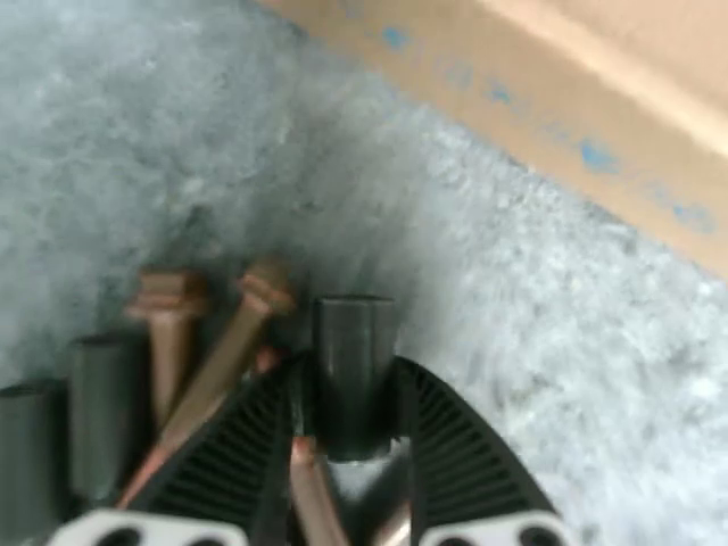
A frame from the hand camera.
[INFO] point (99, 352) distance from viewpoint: 5 in.
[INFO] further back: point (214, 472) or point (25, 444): Point (25, 444).
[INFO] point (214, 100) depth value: 5 in.
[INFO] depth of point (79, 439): 5 in.
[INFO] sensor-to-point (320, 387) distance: 5 in.
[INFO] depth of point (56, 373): 5 in.
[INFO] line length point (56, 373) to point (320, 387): 3 in.
